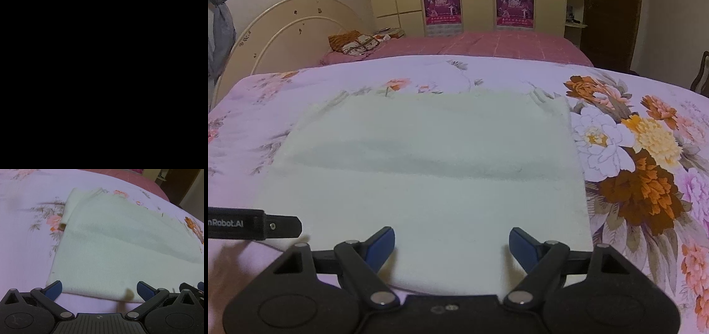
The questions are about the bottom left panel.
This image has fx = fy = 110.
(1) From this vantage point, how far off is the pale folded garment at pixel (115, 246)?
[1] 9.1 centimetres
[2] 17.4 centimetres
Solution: [2]
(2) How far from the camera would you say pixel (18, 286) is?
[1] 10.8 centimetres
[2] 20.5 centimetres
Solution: [1]
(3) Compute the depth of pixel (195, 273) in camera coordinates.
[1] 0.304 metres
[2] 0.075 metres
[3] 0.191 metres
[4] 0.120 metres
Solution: [3]
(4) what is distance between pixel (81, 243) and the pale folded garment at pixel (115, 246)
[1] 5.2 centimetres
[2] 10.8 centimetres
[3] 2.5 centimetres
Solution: [1]
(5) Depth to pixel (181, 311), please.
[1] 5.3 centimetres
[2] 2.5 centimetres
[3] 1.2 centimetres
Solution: [1]
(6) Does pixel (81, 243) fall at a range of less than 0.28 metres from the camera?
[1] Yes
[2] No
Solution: [1]
